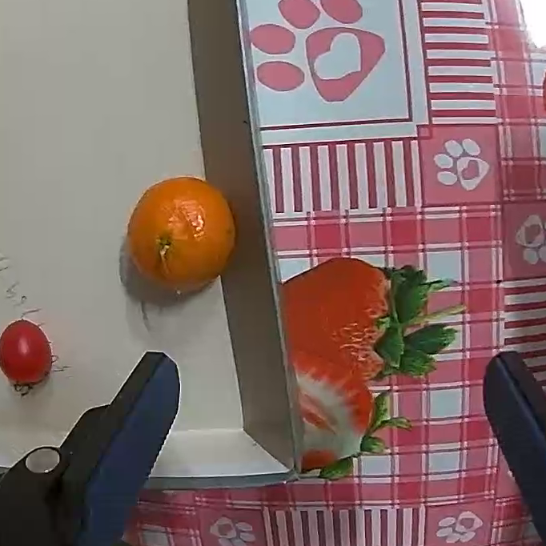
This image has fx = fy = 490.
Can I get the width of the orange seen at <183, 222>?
The orange seen at <183, 222>: about 3.4 centimetres.

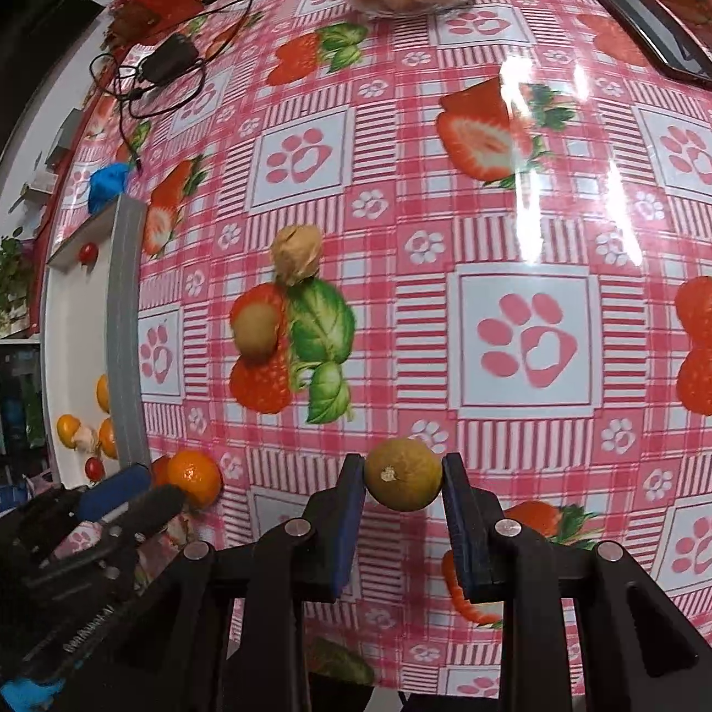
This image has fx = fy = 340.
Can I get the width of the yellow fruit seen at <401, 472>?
The yellow fruit seen at <401, 472>: about 2.5 centimetres.

